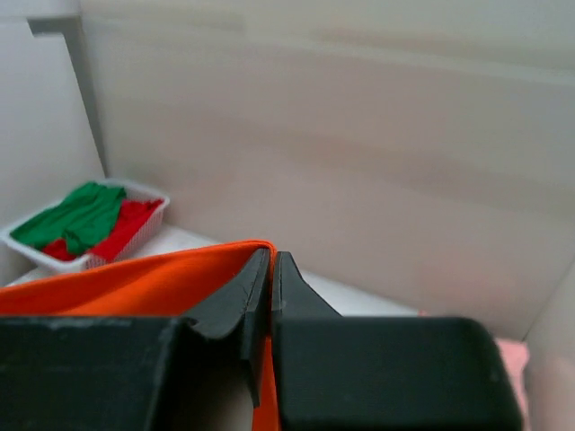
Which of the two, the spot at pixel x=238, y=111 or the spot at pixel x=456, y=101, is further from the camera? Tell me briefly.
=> The spot at pixel x=238, y=111 is farther.
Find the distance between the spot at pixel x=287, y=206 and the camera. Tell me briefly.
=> I'd say 84.8 cm.
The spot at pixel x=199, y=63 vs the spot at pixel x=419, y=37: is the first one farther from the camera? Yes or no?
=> Yes
